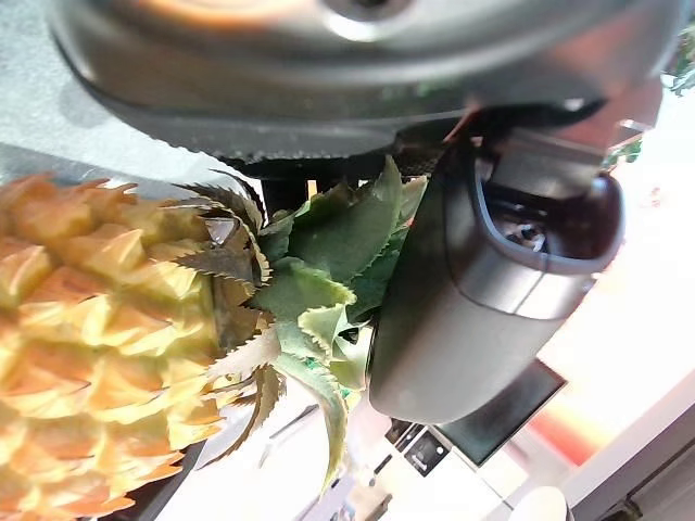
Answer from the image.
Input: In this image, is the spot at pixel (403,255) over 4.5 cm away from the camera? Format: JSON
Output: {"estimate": true}
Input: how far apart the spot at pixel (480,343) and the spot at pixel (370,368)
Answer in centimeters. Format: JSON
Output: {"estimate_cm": 3.2}
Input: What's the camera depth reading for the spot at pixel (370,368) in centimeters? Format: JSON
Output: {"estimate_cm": 9.1}
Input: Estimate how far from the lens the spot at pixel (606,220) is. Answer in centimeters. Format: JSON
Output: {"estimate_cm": 6.0}
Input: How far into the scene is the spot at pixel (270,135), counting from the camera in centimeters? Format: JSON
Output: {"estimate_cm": 6.4}
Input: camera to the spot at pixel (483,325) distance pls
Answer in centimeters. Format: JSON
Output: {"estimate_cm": 6.8}
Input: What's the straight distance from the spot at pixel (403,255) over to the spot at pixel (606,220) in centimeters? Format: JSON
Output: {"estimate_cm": 3.9}
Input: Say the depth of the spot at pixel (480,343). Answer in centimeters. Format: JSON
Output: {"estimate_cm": 7.2}
